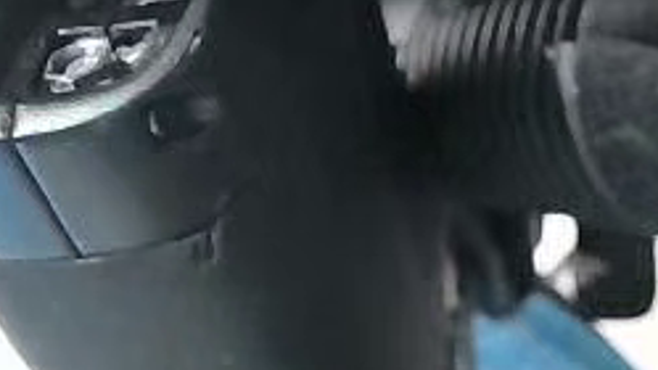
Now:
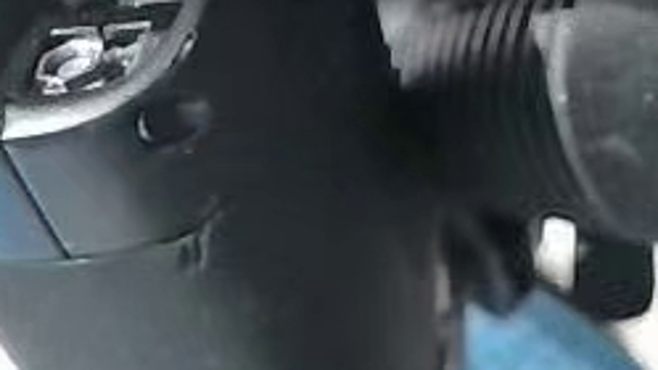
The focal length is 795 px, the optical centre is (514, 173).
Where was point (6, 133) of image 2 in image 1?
moved
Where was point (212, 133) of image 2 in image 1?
on the gripper
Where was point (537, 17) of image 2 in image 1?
moved
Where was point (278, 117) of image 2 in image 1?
on the gripper
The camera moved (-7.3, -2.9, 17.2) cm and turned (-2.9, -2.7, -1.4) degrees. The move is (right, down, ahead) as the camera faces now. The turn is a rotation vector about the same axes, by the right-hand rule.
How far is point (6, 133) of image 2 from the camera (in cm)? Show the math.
In image 1: it moved, so can't triangulate
Estimated depth ≈ 6.4 cm
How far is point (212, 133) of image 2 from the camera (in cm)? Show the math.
In image 1: it moves with the camera, so can't triangulate
Estimated depth ≈ 6.8 cm
